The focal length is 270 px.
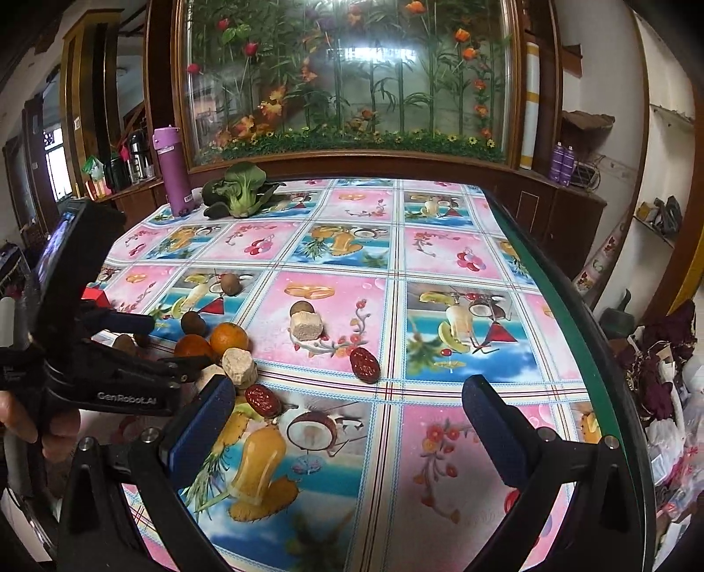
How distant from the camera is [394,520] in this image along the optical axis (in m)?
0.113

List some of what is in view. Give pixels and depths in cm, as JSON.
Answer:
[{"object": "leafy green vegetable", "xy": [240, 189], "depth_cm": 43.2}, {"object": "orange", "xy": [192, 346], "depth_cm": 18.5}, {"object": "purple bottle", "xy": [174, 172], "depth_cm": 46.8}, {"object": "date", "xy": [365, 364], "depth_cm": 19.1}]

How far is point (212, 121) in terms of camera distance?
1.137 metres

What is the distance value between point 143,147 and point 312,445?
81.86 inches

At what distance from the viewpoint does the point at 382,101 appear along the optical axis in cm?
106.3

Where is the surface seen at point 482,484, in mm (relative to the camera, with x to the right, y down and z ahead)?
(83, 116, 124)

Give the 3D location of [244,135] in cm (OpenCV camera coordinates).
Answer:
(-54.4, -84.9, 115.9)

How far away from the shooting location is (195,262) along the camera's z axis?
342 mm

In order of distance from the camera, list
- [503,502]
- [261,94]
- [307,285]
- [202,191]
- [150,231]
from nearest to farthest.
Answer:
[503,502]
[307,285]
[202,191]
[150,231]
[261,94]

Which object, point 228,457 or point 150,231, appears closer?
point 228,457

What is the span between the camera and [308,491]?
0.129m

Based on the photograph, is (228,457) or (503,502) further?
(228,457)

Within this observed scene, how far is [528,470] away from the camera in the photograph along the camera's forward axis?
0.052 metres

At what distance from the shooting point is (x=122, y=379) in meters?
0.098

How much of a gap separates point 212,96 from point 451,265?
5.108 ft

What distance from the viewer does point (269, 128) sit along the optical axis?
1157 millimetres

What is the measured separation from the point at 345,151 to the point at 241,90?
678mm

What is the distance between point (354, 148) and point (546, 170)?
104.3 centimetres
